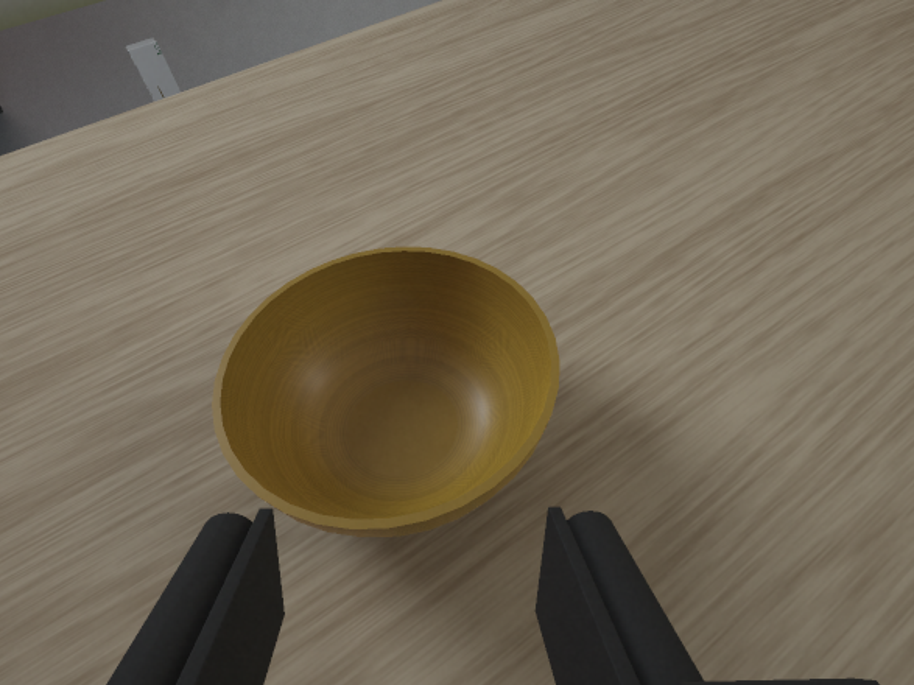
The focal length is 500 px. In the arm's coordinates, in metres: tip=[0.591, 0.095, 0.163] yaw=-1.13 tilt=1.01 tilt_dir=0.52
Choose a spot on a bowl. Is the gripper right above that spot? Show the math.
Bowl: at (386, 391)
Spot straight below the gripper: (453, 654)
Offset right in the picture ≈ -0.027 m
Offset up in the picture ≈ 0.109 m
Picture right, in the arm's axes = (cos(yaw), sin(yaw)) = (cos(-1.13), sin(-1.13)) = (0.427, -0.904)
Picture up, in the arm's axes = (-sin(yaw), cos(yaw)) = (0.904, 0.427)
Move = offset right × picture right + offset up × picture up = -0.027 × (0.427, -0.904) + 0.109 × (0.904, 0.427) = (0.087, 0.071) m
Goal = tip + move = (0.591, 0.095) + (0.087, 0.071) = (0.678, 0.166) m
Distance to move = √(0.087² + 0.071²) = 0.112 m
Lined up (within 0.02 m)? 0.112 ≥ 0.02, so no
